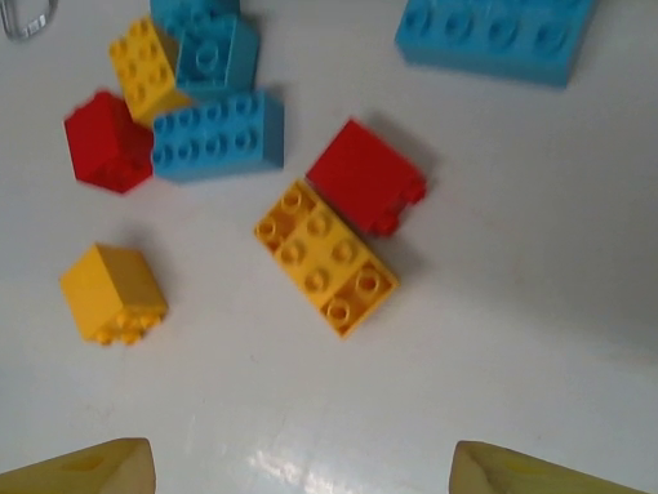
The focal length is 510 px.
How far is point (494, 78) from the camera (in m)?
0.195
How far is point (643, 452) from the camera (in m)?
0.165
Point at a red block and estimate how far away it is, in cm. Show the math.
Location: (363, 177)
Opposite edges: (328, 148), (402, 211)
Apparent span = sqrt((402 - 328)^2 + (211 - 148)^2) = 97 px
True span: about 4.0 cm
Depth = focal length * true span / apparent span = 510 * 4.0 / 97 = 21.0 cm
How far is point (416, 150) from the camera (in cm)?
20.9
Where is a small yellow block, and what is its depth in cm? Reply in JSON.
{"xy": [145, 57], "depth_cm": 25.4}
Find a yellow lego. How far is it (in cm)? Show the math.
Location: (115, 299)
Opposite edges: (89, 249), (135, 341)
Apparent span = sqrt((135 - 89)^2 + (341 - 249)^2) = 103 px
True span: about 5.2 cm
Depth = focal length * true span / apparent span = 510 * 5.2 / 103 = 25.7 cm
